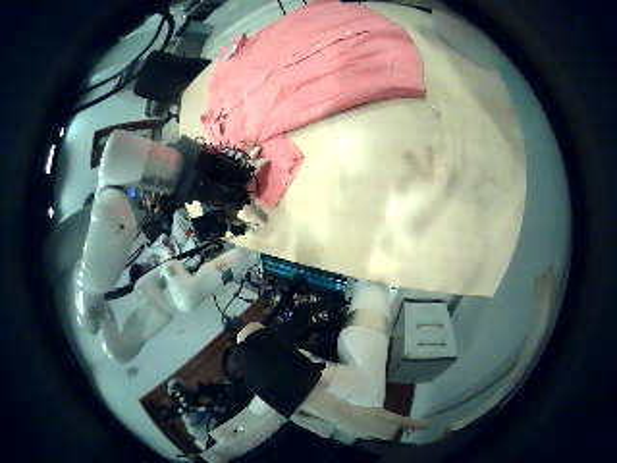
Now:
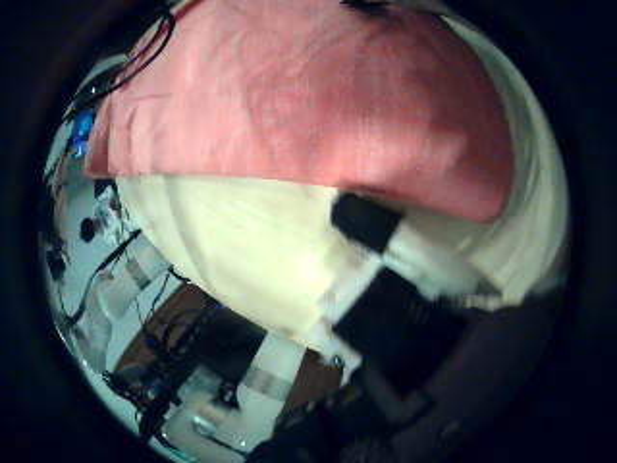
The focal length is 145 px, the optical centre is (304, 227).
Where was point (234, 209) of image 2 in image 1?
[348, 159]
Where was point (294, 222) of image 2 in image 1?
[374, 155]
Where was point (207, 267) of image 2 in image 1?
[317, 216]
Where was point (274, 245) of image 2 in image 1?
[368, 169]
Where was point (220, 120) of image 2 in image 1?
[340, 128]
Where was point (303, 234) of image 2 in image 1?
[378, 158]
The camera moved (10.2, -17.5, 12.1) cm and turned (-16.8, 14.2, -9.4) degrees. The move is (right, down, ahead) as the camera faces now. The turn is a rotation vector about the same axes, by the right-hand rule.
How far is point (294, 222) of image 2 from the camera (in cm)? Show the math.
Same point in image 1: (374, 155)
Lens distortion: too large to triangulate
Estimated depth ≈ 9.1 cm
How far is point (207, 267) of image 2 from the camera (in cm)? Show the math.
Same point in image 1: (317, 216)
Lens distortion: too large to triangulate
Estimated depth ≈ 18.0 cm
